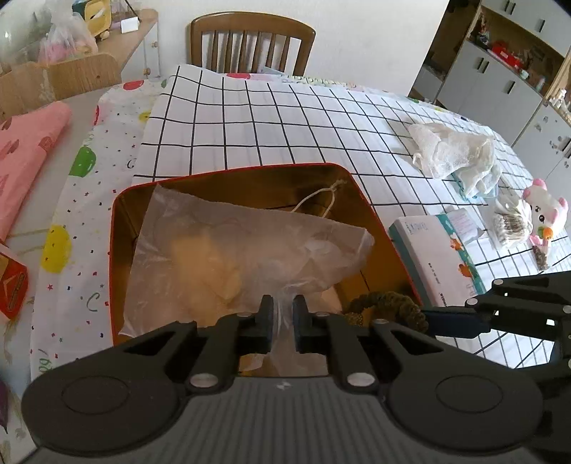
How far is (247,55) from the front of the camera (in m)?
0.86

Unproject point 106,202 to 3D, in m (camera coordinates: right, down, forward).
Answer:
(-0.176, -0.036, 0.225)

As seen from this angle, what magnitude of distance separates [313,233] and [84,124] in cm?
36.7

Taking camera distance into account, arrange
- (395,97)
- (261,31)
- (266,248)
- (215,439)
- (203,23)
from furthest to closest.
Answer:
(261,31), (203,23), (395,97), (266,248), (215,439)

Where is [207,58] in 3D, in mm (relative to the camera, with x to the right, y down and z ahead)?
(-293, -702, 841)

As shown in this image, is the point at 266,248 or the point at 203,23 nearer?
the point at 266,248

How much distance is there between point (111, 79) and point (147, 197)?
381 millimetres

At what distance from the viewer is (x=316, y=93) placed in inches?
15.99

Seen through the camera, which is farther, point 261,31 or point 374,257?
point 261,31

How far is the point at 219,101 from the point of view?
0.34 metres

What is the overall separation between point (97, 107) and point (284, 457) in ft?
1.42

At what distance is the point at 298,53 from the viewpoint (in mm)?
816

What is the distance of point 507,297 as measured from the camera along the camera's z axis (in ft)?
0.37

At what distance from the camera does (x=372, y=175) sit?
1.021ft

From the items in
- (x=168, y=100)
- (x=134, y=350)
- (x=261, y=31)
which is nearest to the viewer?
(x=134, y=350)

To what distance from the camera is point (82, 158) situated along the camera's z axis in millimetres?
246

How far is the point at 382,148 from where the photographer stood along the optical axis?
1.150ft

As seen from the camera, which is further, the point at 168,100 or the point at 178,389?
the point at 168,100

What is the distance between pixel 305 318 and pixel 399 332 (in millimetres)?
41

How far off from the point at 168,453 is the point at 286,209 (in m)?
0.22

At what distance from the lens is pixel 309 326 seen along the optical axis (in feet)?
0.33

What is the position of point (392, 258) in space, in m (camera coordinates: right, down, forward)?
(0.076, 0.014, 0.174)

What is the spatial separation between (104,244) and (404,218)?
0.29 meters
